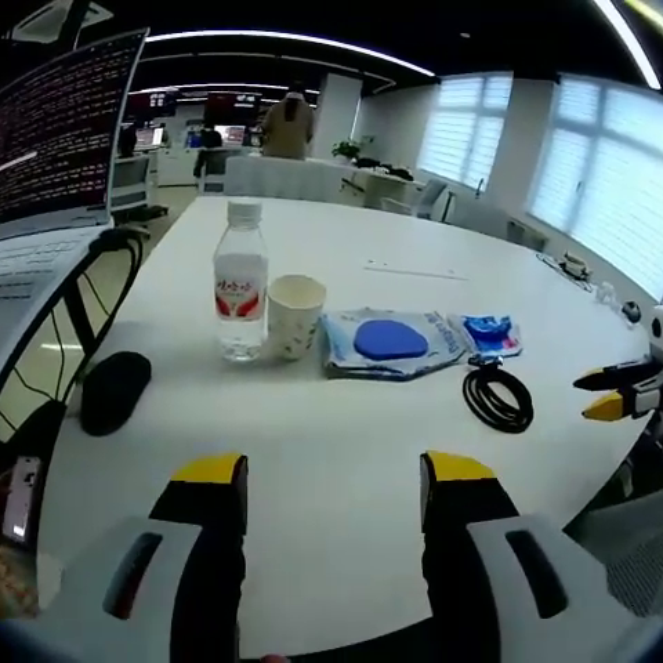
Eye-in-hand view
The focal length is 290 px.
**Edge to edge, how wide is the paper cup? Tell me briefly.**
About 2.1 inches, judging by the image.

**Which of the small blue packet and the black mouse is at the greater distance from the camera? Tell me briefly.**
Farther: the small blue packet

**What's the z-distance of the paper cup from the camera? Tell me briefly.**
The camera is 11.3 inches from the paper cup.

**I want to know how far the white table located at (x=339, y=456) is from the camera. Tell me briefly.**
It's about 9.6 inches away.

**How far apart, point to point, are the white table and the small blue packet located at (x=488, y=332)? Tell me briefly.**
I'd say 13.1 inches.

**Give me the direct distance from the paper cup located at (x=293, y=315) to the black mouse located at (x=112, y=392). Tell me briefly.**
Straight line: 7.9 inches.

